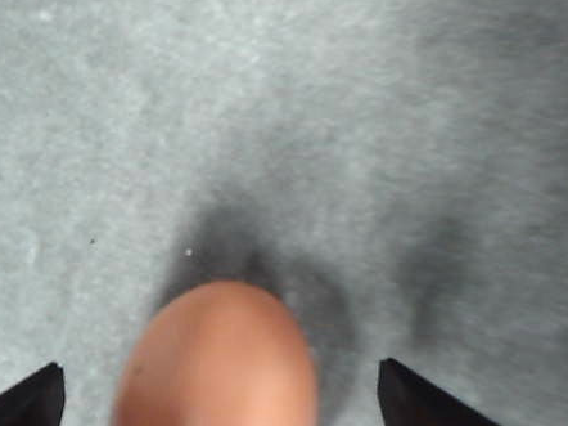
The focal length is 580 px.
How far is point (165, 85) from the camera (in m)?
0.15
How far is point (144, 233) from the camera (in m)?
0.15
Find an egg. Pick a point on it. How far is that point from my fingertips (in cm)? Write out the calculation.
Where the fingertips would meet: at (225, 379), depth ~ 12.3 cm
Egg: at (213, 416), depth ~ 11.0 cm
Ahead = object depth - fingertip depth = 11.0 - 12.3 = -1.3 cm
Right of the fingertips ~ -0.2 cm
Down from the fingertips ~ 0.4 cm
Straight-line distance = sqrt(ahead**2 + right**2 + down**2) = sqrt((-1.3)**2 + (-0.2)**2 + 0.4**2) = 1.4 cm
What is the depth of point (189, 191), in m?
0.15
